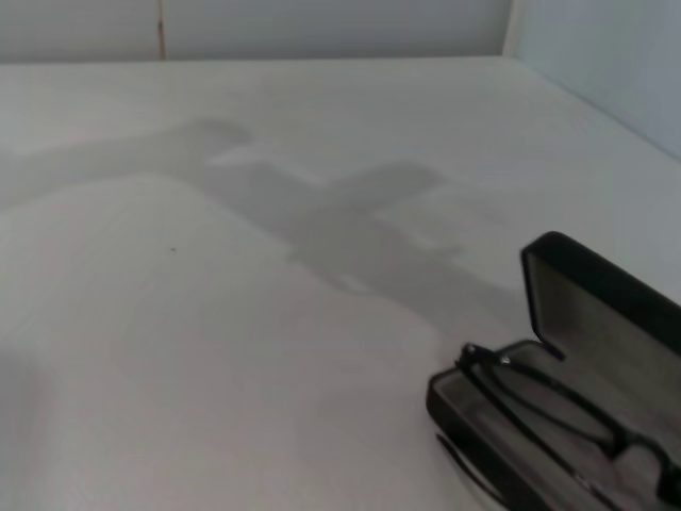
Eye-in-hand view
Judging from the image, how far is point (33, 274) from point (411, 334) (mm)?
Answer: 196 mm.
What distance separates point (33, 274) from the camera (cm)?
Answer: 33.4 cm.
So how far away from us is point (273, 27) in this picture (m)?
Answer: 0.641 m.
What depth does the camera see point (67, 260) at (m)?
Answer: 0.344 m.
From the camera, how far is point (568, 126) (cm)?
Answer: 56.7 cm.
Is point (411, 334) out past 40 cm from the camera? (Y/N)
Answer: N.
